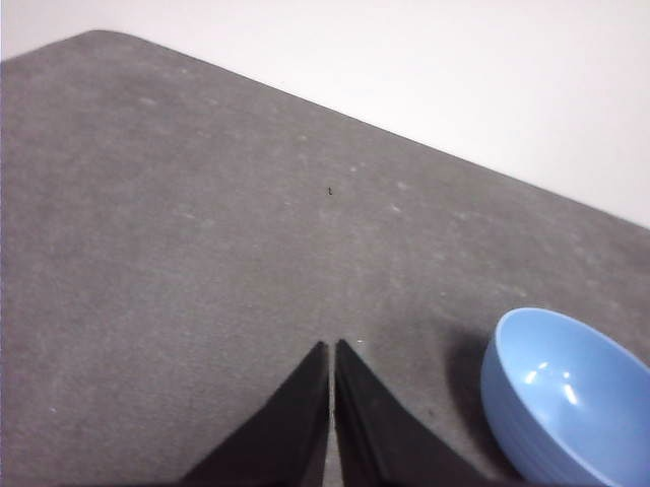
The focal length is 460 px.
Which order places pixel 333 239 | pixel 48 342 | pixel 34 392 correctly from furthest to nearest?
pixel 333 239, pixel 48 342, pixel 34 392

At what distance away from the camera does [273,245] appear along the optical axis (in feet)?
1.189

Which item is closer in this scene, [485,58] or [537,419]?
[537,419]

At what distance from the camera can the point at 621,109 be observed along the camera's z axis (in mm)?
687

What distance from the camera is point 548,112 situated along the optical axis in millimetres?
690

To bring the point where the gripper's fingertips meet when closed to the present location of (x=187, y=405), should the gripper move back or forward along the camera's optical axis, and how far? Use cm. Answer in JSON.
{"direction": "forward", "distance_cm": 10.4}

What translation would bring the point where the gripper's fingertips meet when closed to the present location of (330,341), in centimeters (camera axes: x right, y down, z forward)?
(-0.2, 3.4, 17.6)

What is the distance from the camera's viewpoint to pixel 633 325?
1.595ft

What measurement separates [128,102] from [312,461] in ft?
1.531

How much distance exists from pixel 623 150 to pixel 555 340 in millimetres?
544

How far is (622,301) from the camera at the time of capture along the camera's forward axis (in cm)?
52.3

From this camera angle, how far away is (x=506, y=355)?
12.15 inches

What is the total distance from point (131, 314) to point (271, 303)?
86mm

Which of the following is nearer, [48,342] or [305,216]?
[48,342]

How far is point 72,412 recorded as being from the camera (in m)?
0.204

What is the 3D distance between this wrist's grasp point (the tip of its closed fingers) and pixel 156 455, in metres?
0.128

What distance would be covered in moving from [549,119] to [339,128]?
1.052 feet

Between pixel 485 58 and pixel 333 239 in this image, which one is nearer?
pixel 333 239

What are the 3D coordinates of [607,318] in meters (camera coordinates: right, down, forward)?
(0.283, 0.076, 0.477)

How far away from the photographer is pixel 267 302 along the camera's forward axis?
0.306 metres

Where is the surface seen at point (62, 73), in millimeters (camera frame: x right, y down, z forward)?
(-272, -172, 467)

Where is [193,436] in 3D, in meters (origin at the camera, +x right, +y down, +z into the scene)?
(-0.065, 0.090, 0.215)

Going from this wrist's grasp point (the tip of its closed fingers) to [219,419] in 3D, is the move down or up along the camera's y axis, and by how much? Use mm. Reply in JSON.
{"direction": "down", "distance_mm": 57}

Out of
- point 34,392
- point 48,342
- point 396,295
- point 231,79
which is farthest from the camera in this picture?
point 231,79

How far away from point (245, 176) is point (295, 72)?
29.3 cm

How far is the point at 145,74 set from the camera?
542 millimetres

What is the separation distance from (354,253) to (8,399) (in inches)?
10.26
